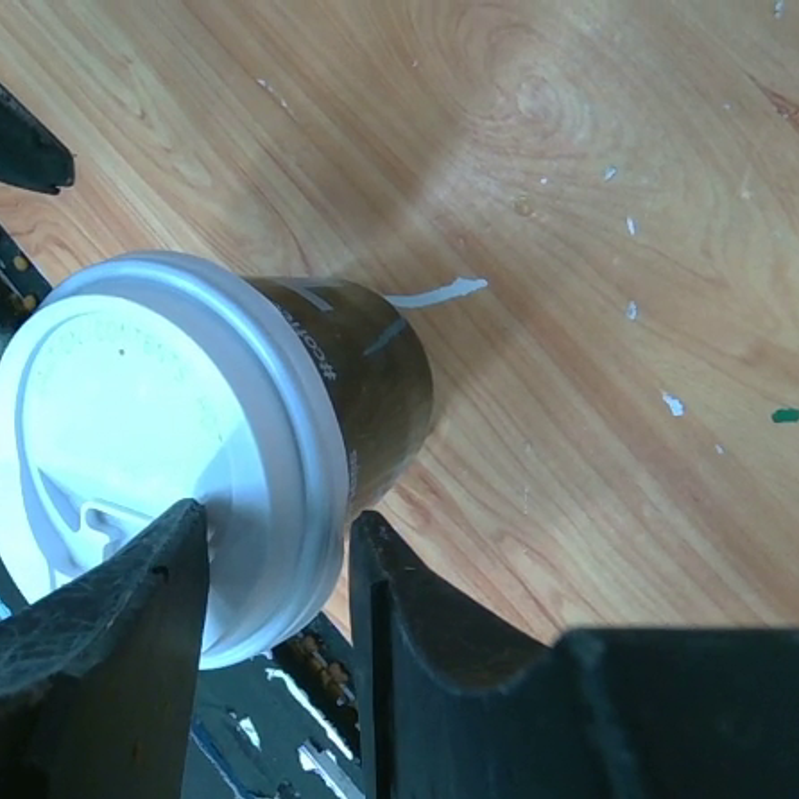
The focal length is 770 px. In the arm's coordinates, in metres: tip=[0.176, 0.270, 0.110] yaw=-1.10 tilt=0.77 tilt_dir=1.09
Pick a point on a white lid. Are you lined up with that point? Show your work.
White lid: at (160, 403)
Spot straight below the gripper: (276, 518)
Gap right in the picture ≈ -0.021 m
Gap up in the picture ≈ 0.022 m
Picture right, in the arm's axes = (cos(yaw), sin(yaw)) = (cos(-1.10), sin(-1.10)) = (0.454, -0.891)
Picture up, in the arm's axes = (-sin(yaw), cos(yaw)) = (0.891, 0.454)
Move = gap right × picture right + gap up × picture up = -0.021 × (0.454, -0.891) + 0.022 × (0.891, 0.454) = (0.010, 0.029) m
Goal = tip + move = (0.176, 0.270) + (0.010, 0.029) = (0.186, 0.299) m
Length of the move = √(0.010² + 0.029²) = 0.031 m
Lined up (within 0.02 m)? 0.031 ≥ 0.02, so no
